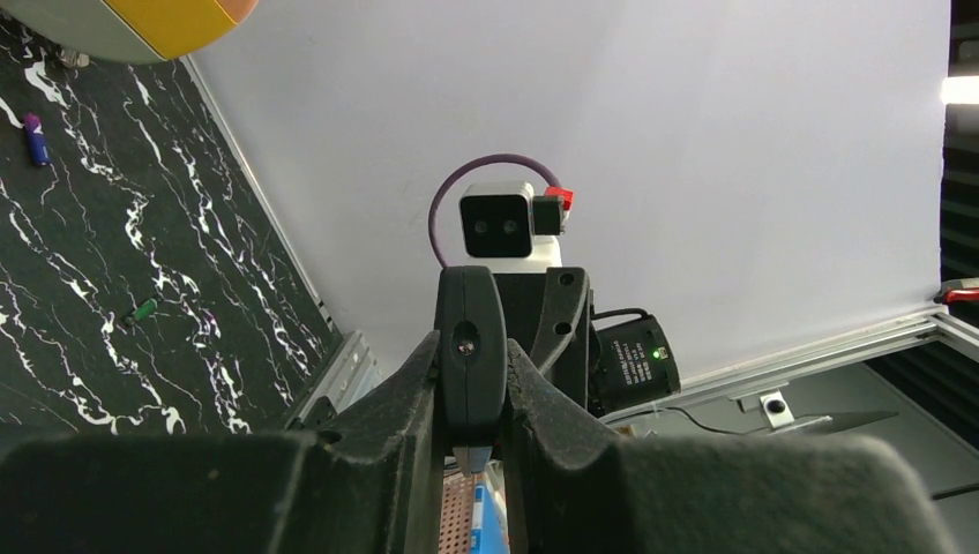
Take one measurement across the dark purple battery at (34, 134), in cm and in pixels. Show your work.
True size ≈ 4.7 cm
Endpoints: (29, 113), (42, 166)
Size in pixels = √((42 - 29)² + (166 - 113)²) = 55 px
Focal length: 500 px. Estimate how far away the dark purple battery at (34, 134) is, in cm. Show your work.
Distance = focal length × true size / size in pixels = 500 × 4.7 / 55 = 42.7 cm
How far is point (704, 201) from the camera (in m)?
0.750
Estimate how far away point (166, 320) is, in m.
0.492
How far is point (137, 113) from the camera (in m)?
0.548
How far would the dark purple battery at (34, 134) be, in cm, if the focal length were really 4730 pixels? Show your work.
Distance = focal length × true size / size in pixels = 4730 × 4.7 / 55 = 404.2 cm
